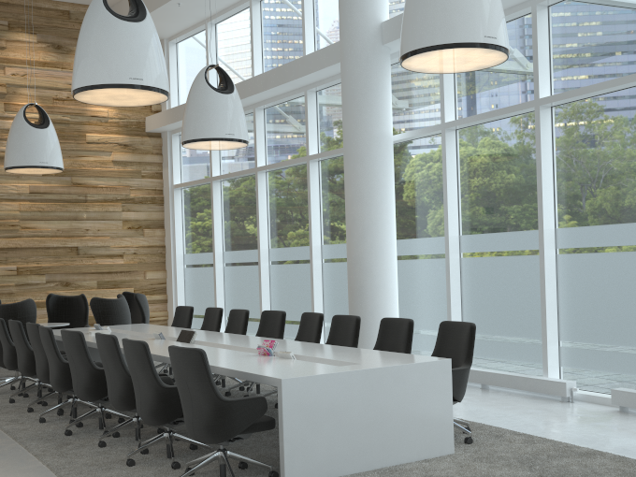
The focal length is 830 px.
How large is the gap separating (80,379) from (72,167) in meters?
9.32

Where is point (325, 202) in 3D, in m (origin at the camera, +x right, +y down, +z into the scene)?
(0.11, -0.56, 12.93)

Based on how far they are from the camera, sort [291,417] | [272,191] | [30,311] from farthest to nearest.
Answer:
[272,191]
[30,311]
[291,417]

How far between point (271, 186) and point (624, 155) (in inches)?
281

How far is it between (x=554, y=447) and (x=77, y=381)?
4233 millimetres

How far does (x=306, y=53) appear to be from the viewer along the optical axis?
13.0 m

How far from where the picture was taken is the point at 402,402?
604 centimetres

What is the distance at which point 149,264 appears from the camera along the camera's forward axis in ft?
55.1

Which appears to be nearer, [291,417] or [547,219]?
[291,417]

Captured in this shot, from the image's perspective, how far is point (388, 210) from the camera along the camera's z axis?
10.7 meters

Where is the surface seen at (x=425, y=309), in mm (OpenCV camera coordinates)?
(1418, 936, 10931)

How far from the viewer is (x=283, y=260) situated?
45.7 ft

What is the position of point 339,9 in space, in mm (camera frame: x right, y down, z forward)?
(289, -2983, 10949)

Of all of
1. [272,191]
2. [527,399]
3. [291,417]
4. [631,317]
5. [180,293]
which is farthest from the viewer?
[180,293]

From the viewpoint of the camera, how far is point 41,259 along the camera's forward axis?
51.6 feet

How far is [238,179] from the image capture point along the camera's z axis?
15113 millimetres

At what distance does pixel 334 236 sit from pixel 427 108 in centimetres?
276

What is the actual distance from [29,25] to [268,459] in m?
12.2

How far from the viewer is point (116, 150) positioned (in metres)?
16.5

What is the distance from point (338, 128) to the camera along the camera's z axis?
1261 cm

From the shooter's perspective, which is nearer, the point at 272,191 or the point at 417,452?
the point at 417,452

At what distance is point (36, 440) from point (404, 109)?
643cm
